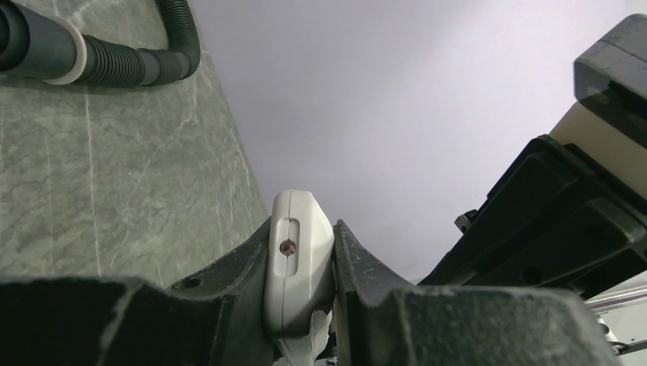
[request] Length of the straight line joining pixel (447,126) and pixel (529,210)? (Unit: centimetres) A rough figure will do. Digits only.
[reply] 61
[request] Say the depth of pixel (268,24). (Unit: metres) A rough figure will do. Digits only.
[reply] 0.73
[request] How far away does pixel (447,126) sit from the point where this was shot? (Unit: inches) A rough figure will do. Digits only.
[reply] 29
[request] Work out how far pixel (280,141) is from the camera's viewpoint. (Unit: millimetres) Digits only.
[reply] 764
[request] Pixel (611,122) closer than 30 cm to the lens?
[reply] Yes
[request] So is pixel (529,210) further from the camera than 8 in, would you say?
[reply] No
